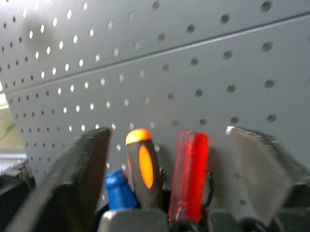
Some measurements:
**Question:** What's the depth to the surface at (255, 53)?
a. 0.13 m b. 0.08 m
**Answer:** a.

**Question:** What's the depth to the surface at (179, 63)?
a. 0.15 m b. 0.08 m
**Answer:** a.

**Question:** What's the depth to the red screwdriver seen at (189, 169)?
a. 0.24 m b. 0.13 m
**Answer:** b.

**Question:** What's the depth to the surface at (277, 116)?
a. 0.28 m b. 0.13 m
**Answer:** b.

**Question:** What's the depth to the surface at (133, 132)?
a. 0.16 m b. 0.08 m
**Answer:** a.

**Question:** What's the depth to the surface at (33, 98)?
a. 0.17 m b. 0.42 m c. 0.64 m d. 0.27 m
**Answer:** d.

